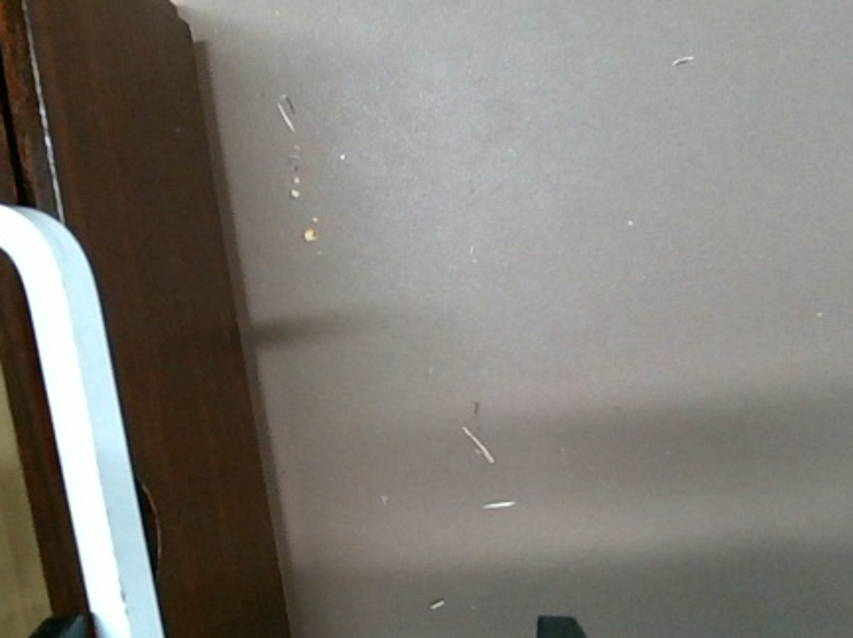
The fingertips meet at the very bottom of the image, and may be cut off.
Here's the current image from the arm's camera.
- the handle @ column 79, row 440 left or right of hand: Left
